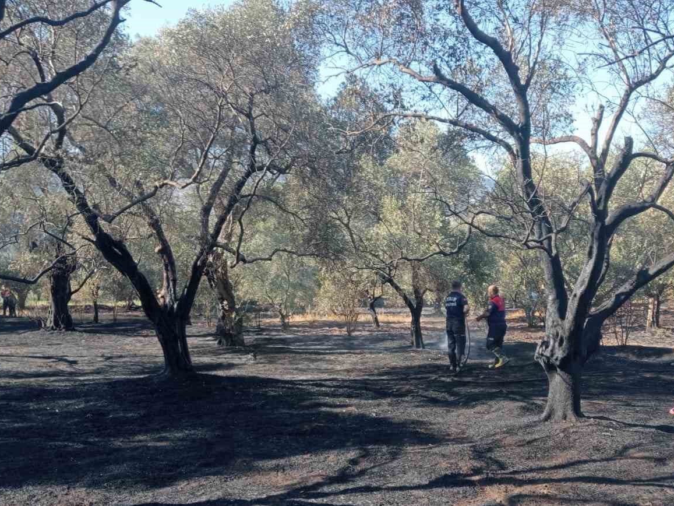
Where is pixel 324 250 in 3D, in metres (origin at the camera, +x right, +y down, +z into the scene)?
(-0.23, -0.04, 11.74)

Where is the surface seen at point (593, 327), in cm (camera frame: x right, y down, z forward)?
(284, 82, 686)

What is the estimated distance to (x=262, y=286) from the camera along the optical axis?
2588cm

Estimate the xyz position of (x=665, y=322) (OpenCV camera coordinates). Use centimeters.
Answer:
(1507, 317, 2825)

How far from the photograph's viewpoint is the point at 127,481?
558 cm

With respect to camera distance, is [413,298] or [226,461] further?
[413,298]

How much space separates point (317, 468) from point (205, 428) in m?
2.31

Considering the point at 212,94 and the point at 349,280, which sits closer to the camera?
the point at 212,94

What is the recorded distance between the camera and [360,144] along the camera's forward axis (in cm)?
943

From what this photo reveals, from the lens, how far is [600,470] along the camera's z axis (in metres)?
5.22

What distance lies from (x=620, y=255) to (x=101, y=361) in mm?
16777

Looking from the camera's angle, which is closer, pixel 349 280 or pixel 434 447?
pixel 434 447

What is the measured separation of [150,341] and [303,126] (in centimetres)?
1239

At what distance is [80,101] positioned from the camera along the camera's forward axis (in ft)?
26.6

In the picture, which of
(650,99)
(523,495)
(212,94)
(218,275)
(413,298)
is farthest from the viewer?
(413,298)

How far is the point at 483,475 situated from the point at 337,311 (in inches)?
774

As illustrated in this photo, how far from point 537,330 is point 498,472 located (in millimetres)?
21895

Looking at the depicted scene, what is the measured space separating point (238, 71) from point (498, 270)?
45.8 feet

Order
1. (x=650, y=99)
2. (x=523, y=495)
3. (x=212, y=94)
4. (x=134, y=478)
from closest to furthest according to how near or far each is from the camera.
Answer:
(x=523, y=495)
(x=134, y=478)
(x=650, y=99)
(x=212, y=94)

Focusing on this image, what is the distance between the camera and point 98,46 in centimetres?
613

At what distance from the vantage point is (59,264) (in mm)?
12477

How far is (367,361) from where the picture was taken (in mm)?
14522

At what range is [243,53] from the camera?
1039cm
